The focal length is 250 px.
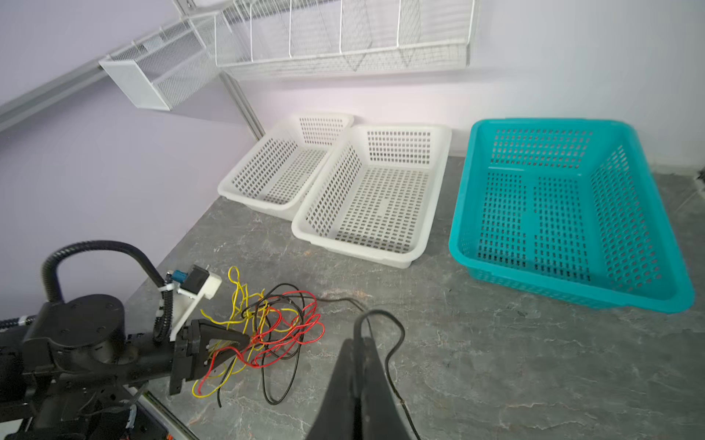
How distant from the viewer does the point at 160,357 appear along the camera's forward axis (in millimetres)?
324

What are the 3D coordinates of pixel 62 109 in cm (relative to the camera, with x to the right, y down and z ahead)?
(-62.4, -20.3, 52.4)

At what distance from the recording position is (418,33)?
1.701 ft

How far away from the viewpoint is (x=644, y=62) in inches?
16.64

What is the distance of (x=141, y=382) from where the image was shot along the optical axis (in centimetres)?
32.1

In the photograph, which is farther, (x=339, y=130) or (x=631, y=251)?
(x=339, y=130)

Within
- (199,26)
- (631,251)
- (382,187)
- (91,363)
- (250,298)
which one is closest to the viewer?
(91,363)

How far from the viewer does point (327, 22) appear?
1.888 feet

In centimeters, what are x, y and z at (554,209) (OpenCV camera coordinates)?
(39.1, -0.3, 48.8)

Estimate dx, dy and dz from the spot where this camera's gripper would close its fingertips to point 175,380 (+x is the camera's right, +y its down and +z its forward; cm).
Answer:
(-22.9, 15.2, 22.0)

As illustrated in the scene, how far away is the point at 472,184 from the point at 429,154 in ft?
0.542

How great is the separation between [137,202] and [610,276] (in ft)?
3.374

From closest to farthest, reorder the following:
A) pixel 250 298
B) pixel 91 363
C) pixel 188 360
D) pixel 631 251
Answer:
pixel 91 363 < pixel 188 360 < pixel 631 251 < pixel 250 298

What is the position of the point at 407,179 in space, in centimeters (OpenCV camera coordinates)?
(13.1, -7.6, 63.0)

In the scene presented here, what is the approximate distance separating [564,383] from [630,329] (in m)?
0.126

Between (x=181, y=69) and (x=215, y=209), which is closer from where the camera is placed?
(x=181, y=69)

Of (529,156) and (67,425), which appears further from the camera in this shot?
(529,156)

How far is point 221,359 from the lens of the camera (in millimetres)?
379

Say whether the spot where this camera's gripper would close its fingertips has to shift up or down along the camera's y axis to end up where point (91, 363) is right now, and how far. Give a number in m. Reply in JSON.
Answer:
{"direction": "down", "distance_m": 0.101}

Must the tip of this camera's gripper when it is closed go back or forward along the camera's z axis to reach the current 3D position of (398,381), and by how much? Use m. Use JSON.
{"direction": "forward", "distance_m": 0.288}

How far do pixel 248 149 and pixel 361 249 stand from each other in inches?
29.10

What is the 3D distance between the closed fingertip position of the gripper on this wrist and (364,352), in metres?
0.014

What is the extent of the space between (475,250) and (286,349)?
0.392 meters

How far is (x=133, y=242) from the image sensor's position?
0.668m

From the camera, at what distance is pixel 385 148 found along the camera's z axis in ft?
2.158

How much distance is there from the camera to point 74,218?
0.564 m

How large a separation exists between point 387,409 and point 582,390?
1.417ft
